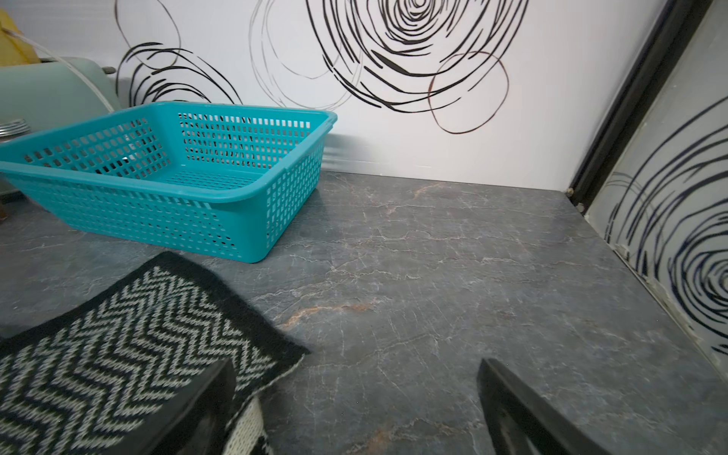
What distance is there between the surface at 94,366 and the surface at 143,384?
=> 0.050 m
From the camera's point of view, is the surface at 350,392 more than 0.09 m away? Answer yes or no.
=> yes
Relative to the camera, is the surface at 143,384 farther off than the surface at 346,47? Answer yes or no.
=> no
